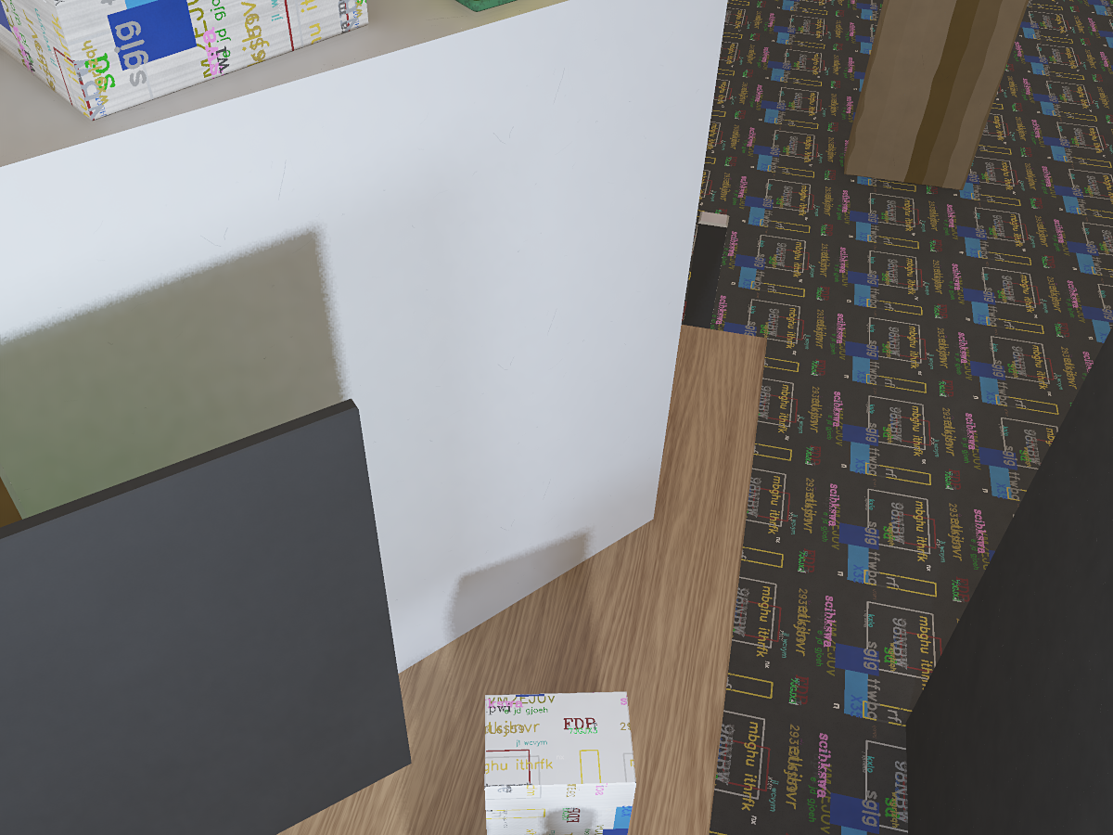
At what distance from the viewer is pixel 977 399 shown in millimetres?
2296

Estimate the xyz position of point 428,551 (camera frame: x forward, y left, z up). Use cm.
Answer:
(81.1, 10.0, -10.5)

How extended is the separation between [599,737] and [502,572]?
250 millimetres

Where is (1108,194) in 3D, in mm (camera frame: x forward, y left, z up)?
(2919, -1558, 629)

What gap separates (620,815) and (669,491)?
1.369ft

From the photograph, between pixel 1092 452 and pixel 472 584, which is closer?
pixel 472 584

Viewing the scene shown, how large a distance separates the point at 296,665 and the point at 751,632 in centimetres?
141.1

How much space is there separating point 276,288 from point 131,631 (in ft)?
0.664

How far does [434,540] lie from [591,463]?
0.158 metres

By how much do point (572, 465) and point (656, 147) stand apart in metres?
0.285

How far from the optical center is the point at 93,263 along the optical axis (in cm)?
49.4

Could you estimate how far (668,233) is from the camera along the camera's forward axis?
2.508 feet

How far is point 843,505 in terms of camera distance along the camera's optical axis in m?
2.064

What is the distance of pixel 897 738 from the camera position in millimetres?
1703

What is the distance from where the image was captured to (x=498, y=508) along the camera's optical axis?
2.747ft

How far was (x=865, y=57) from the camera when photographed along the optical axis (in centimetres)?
349.8

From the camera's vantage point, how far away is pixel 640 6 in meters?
0.617

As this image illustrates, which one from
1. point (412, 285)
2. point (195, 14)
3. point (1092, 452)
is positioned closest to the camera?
point (195, 14)

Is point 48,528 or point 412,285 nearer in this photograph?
point 48,528

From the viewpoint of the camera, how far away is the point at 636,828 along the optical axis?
798 millimetres

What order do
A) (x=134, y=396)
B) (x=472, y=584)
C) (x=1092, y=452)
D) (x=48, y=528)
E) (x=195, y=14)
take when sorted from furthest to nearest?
(x=1092, y=452) > (x=472, y=584) > (x=134, y=396) > (x=195, y=14) > (x=48, y=528)

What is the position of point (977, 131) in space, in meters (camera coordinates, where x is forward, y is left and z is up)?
(2.783, -1.132, 0.770)

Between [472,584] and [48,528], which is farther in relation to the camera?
[472,584]
